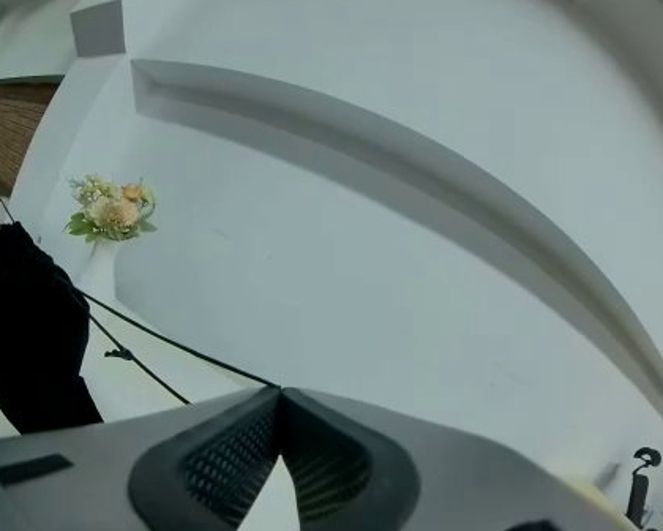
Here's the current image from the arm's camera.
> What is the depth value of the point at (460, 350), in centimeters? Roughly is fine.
Approximately 71 cm.
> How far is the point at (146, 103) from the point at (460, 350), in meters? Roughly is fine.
Approximately 1.44 m.
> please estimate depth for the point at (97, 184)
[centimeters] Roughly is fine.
Approximately 30 cm.
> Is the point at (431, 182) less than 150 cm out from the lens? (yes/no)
Yes.
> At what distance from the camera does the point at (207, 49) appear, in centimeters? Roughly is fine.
Approximately 51 cm.
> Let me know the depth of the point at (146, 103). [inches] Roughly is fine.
Approximately 26 in.
